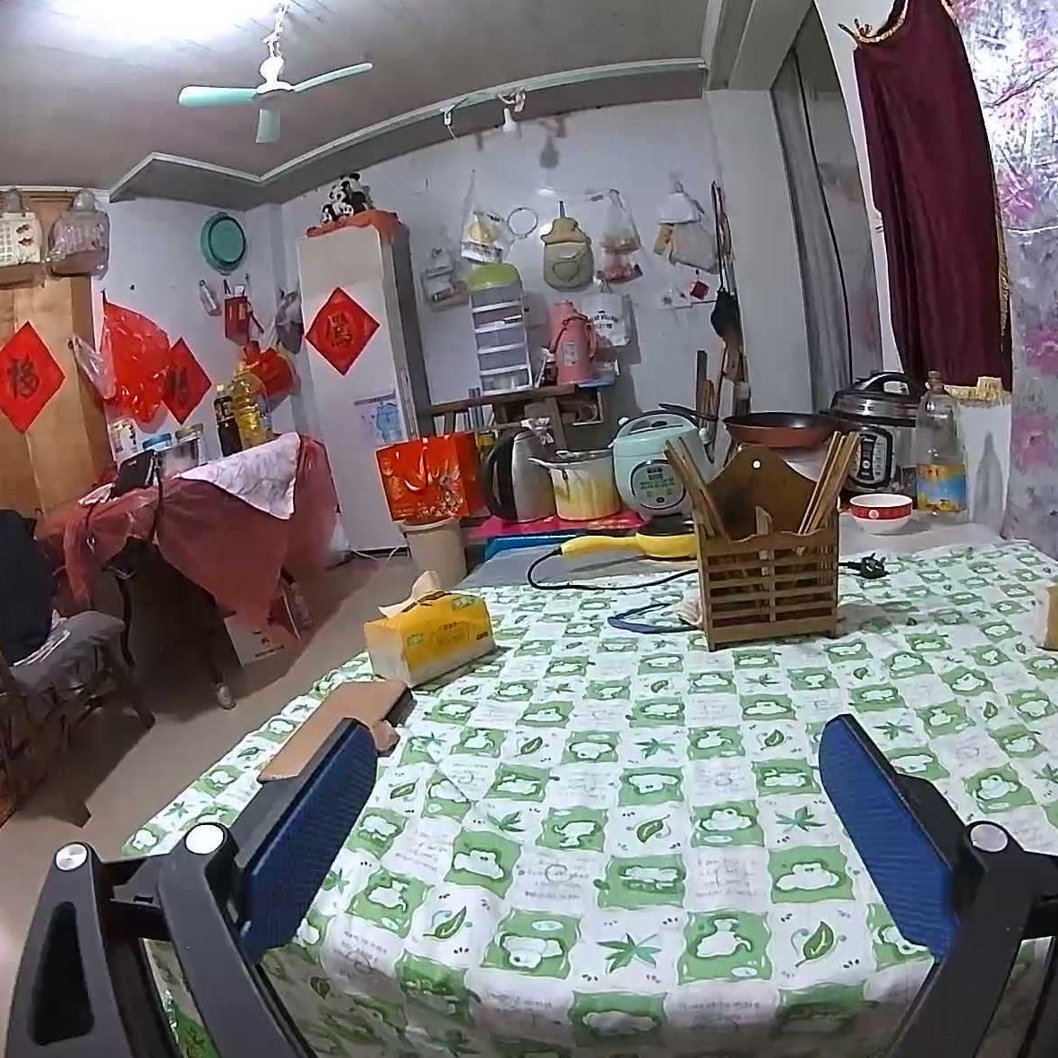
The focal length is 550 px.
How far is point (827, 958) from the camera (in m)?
0.195
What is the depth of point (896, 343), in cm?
116.1
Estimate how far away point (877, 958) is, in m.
0.186
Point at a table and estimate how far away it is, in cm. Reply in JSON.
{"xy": [687, 819], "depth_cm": 31.8}
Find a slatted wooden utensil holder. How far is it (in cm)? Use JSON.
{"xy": [768, 577], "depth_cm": 53.8}
